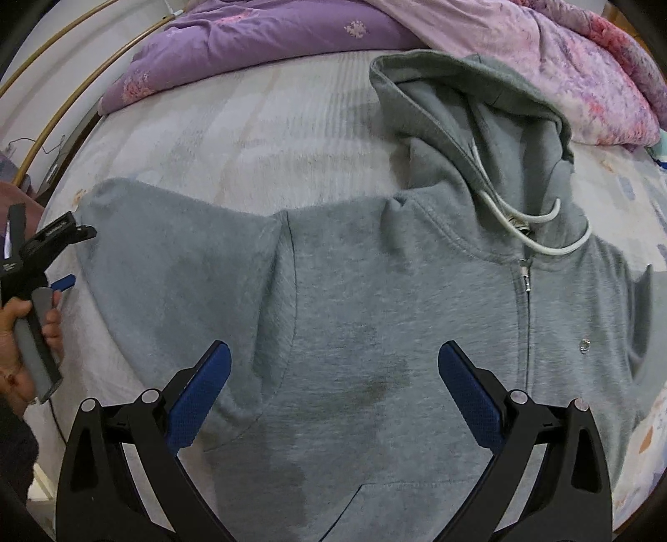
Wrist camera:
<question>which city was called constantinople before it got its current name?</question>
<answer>istanbul was formerly called constantinople.</answer>
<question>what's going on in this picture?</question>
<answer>a grey zip-up hoodie is spread out on a bed, with black gripper jaws in front and someone's hand holding another gripper-like tool at the left.</answer>
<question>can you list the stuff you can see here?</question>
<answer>grey hoodie, bedsheet, purple and pink bedding, black grippers, a hand</answer>
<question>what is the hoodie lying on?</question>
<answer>a pale bedsheet</answer>
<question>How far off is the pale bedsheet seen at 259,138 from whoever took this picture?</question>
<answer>Roughly 28.8 cm</answer>
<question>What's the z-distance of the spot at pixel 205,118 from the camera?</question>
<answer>Roughly 32.0 cm</answer>
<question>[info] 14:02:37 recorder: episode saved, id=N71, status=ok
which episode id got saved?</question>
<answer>N71</answer>
